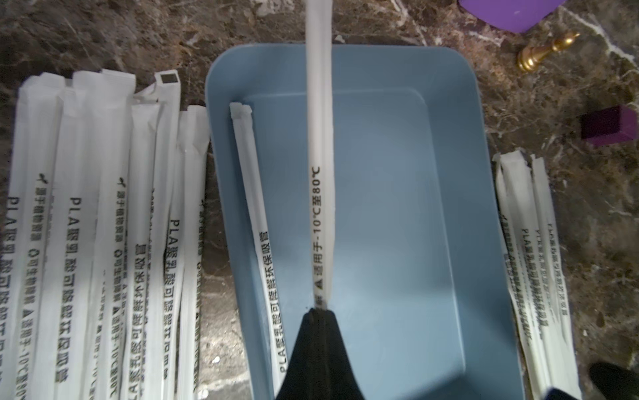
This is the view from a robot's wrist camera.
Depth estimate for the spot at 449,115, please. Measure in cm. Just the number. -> 18.4
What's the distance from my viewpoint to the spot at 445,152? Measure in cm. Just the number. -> 19.1
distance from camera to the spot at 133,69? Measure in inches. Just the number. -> 5.6
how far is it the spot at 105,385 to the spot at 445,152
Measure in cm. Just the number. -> 27.3
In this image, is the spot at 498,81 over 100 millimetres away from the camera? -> yep
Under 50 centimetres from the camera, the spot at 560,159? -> yep
